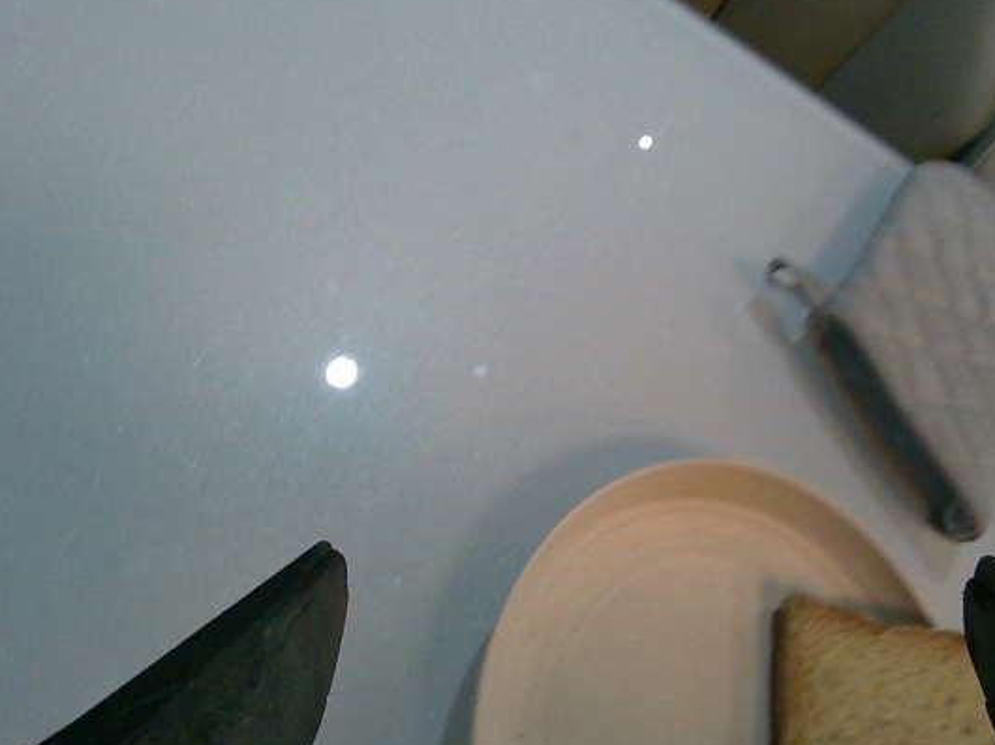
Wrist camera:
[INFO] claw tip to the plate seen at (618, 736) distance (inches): 8
